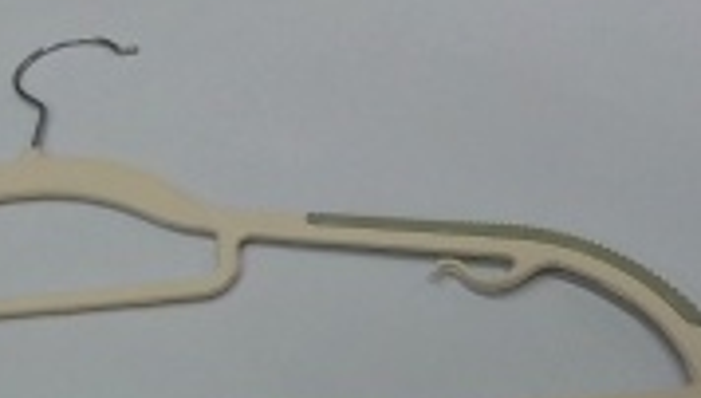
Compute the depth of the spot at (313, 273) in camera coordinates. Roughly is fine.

26 centimeters

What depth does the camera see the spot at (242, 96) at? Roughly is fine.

33 centimeters

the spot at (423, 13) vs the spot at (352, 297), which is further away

the spot at (423, 13)

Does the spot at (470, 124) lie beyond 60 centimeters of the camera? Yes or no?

no

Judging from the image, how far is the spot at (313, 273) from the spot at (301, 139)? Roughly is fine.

6 centimeters

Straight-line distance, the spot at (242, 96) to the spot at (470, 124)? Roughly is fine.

9 centimeters

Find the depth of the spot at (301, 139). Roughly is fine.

31 centimeters

